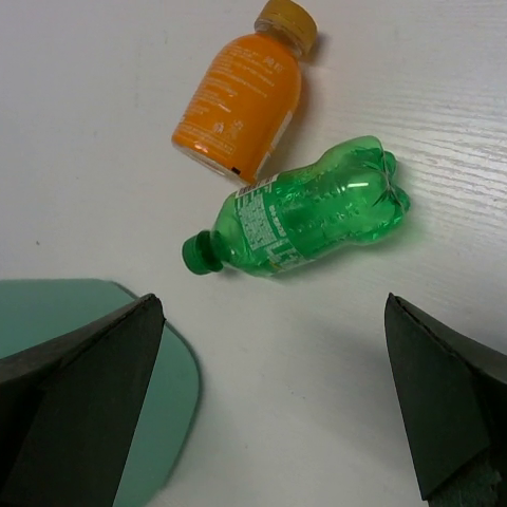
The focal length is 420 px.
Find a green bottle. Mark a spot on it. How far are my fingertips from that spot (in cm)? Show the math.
Where the fingertips would meet: at (273, 305), depth ~ 14.9 cm
Green bottle: at (284, 221), depth ~ 24.1 cm
Forward = object depth - fingertip depth = 24.1 - 14.9 = 9.2 cm
Right of the fingertips ~ 0.3 cm
Down from the fingertips ~ -3.9 cm
Straight-line distance = sqrt(forward**2 + right**2 + down**2) = sqrt(9.2**2 + 0.3**2 + (-3.9)**2) = 10.0 cm
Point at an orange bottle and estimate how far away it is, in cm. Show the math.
Location: (240, 111)
Edges: (212, 62), (294, 109)
Size in the image = sqrt((294 - 212)**2 + (109 - 62)**2) = 95 px
Physical size ~ 6.0 cm
Distance from the camera = focal length * physical size / size in the image = 420 * 6.0 / 95 = 26.5 cm
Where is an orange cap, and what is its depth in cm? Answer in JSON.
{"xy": [298, 21], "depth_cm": 26.3}
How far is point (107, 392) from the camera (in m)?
0.106
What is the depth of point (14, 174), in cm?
49.0
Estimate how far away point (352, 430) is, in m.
0.285
